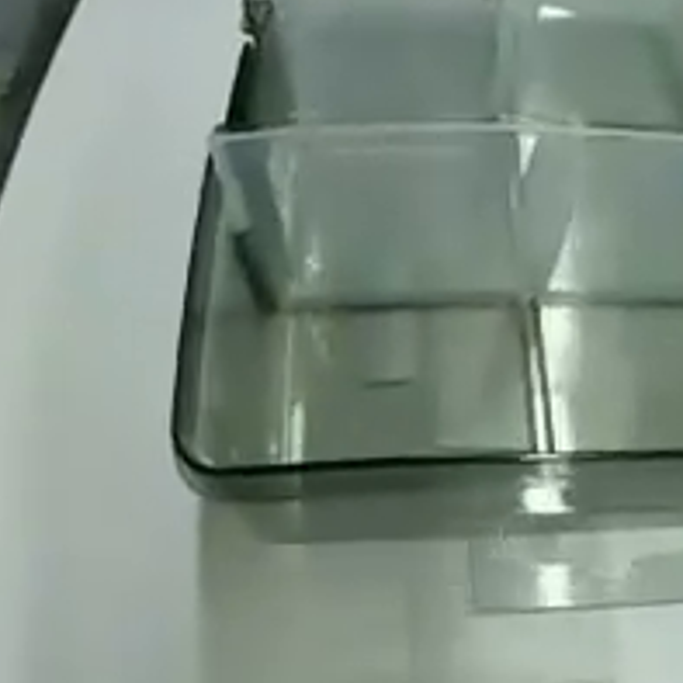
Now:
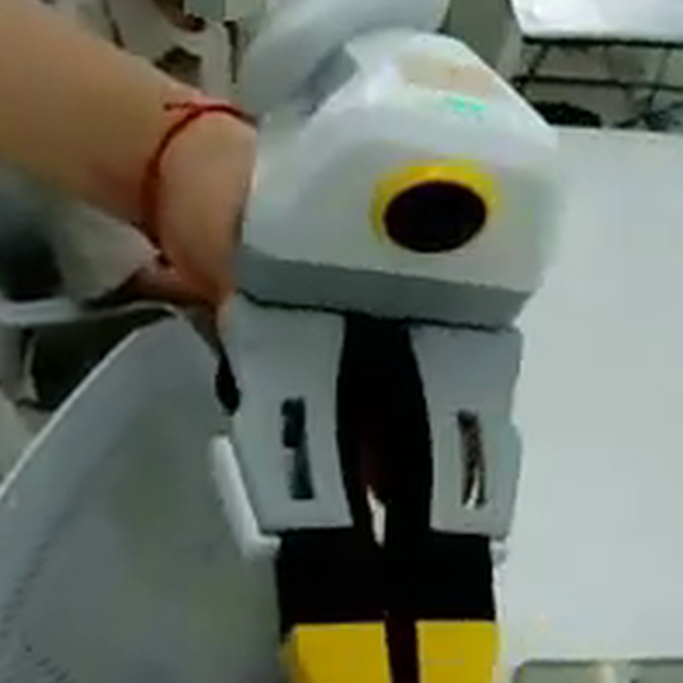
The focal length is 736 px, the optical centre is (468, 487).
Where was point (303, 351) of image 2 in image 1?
out of view
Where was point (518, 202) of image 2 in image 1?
out of view
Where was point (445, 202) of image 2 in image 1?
out of view
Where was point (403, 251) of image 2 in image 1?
out of view
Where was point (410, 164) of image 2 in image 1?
out of view
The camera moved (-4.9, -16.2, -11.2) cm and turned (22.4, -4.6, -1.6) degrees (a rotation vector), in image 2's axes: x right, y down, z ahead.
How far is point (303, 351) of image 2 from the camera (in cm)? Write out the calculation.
In image 1: out of view, so can't triangulate
Estimated depth ≈ 17.4 cm
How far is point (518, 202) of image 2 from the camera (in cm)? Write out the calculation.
In image 1: out of view, so can't triangulate
Estimated depth ≈ 14.9 cm
